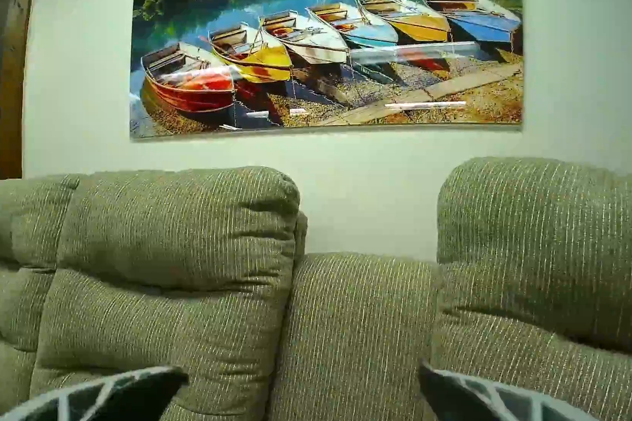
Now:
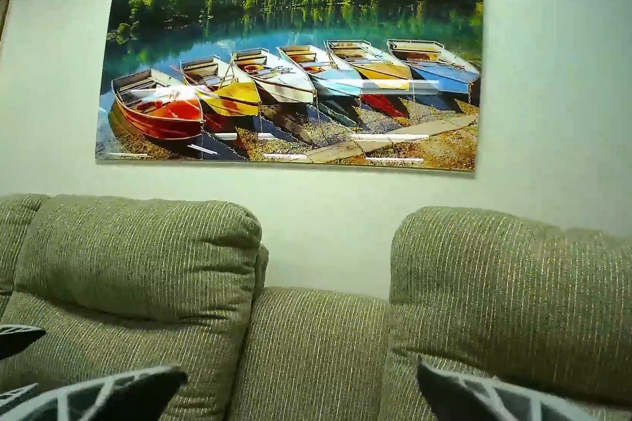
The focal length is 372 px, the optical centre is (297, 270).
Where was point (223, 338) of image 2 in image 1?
[265, 304]
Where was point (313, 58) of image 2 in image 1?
[344, 15]
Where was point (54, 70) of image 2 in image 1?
[83, 52]
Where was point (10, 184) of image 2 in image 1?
[48, 168]
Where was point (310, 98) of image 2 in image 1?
[343, 57]
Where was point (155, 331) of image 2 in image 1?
[197, 299]
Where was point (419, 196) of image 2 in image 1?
[464, 151]
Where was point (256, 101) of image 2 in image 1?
[287, 65]
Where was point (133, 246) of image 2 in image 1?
[172, 216]
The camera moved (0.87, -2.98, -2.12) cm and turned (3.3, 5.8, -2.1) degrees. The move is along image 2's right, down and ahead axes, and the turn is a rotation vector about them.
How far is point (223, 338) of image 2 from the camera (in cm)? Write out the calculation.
Same point in image 1: (265, 304)
Lens distortion: small
With the camera's turn undone = (265, 304) rotated by (-3.3, -5.8, 2.1) degrees = (225, 324)
Parallax in y = 324 - 338 = -14 px
Pixels from centre = 324 - 270 = 54 px
Depth = (focal length × move down - pixels from centre × move ahead) / parallax = (372 × (-2.98) - 54 × (-2.12)) / (-14) = (-1108.56 - (-114.48)) / (-14) = -994.08 / (-14) = 71.0 cm
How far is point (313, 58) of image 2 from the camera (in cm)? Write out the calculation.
Same point in image 1: (344, 15)
Lens distortion: too large to triangulate
Depth by eye ≈ 99.2 cm
